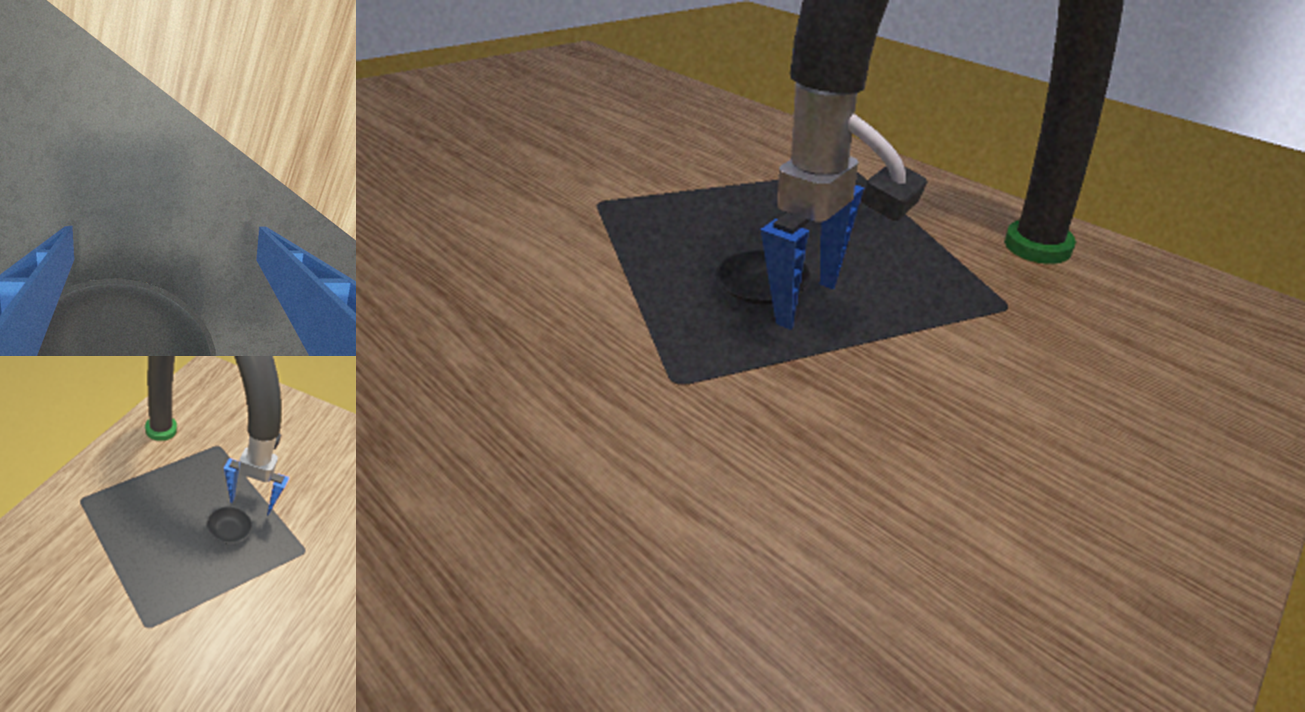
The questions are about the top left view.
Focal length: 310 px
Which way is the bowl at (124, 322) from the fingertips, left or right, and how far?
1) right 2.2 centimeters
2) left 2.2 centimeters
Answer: 2) left 2.2 centimeters
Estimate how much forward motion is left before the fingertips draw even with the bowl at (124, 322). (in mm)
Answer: 19 millimeters
